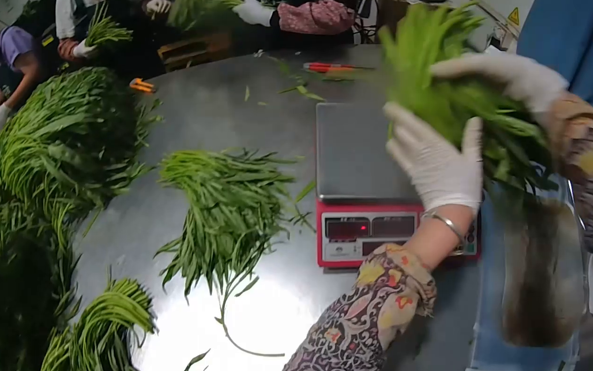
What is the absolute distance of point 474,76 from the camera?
23.8 centimetres

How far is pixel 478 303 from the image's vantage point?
16.28 inches

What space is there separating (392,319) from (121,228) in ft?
1.96

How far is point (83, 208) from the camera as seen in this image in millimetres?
601

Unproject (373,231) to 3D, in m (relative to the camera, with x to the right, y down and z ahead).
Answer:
(0.125, 0.073, 0.451)

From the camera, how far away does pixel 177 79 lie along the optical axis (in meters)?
0.85

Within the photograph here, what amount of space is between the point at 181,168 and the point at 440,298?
1.809ft

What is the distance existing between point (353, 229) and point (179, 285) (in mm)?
331

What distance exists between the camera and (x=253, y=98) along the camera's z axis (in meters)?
0.75

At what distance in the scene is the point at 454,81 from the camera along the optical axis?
24.8 centimetres

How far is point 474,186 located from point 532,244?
39.7 cm

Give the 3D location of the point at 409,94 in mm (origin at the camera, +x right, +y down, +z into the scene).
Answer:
(118, -100, 281)

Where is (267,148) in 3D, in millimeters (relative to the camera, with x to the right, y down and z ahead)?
(-65, -84, 642)

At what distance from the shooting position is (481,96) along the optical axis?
0.25 m

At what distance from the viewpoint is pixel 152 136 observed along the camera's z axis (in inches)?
28.07

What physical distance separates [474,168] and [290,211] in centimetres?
36.5

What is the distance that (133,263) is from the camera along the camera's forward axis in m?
0.52

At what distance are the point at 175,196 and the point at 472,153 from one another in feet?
1.85
